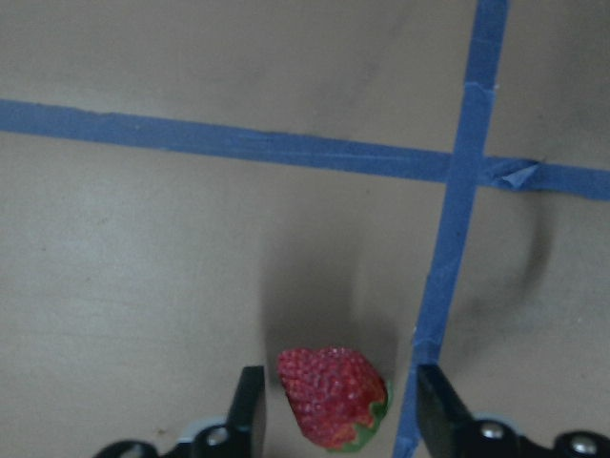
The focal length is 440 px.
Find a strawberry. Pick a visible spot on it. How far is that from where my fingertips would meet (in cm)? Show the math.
Where the fingertips would meet: pixel (339, 389), depth ~ 16.0 cm
Strawberry: pixel (337, 395), depth ~ 13.5 cm
Ahead = object depth - fingertip depth = 13.5 - 16.0 = -2.5 cm
Right of the fingertips ~ -0.3 cm
Down from the fingertips ~ -0.8 cm
Straight-line distance = sqrt(ahead**2 + right**2 + down**2) = sqrt((-2.5)**2 + (-0.3)**2 + (-0.8)**2) = 2.6 cm
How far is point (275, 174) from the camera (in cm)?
14.5
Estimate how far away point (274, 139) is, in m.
0.143
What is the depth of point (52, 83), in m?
0.138
